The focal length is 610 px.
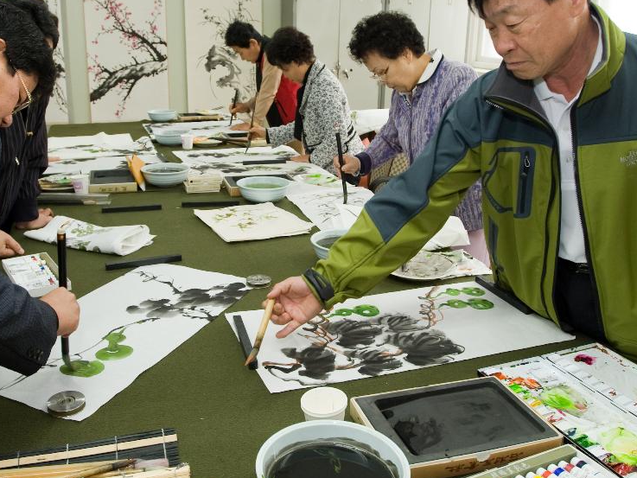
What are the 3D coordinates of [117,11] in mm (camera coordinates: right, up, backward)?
(-2010, 2281, -5862)

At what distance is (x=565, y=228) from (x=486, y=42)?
6.47 metres

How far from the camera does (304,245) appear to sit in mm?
1798

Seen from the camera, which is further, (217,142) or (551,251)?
(217,142)

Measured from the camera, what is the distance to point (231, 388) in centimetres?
105

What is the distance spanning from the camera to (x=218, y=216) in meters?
2.04

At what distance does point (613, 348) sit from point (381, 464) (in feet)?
2.20

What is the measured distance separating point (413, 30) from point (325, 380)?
1.95m

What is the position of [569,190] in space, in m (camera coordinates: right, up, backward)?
(0.50, 0.10, -1.29)

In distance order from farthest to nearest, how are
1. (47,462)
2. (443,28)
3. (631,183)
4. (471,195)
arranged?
(443,28)
(471,195)
(631,183)
(47,462)

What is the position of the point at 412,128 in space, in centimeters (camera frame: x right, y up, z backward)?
(41, 49, -274)

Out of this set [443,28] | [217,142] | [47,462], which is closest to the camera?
[47,462]

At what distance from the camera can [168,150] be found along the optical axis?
337cm

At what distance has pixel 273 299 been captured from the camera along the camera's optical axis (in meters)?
1.20

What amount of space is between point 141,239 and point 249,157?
1.37 metres

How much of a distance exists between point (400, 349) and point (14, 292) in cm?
70

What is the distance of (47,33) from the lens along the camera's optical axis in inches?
75.4

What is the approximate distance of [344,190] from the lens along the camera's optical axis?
2245 mm

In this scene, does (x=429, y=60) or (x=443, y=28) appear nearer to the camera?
(x=429, y=60)

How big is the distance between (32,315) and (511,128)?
3.31ft

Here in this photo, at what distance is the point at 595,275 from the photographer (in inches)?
49.4

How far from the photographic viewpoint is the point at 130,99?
20.2ft

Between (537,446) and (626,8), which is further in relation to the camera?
(626,8)
